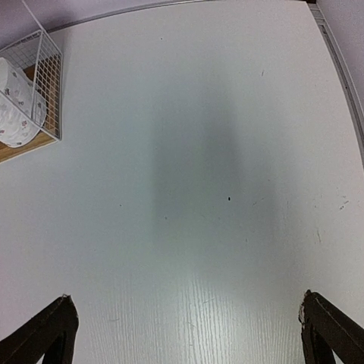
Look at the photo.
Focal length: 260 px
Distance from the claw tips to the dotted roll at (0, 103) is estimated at 35.3 cm.
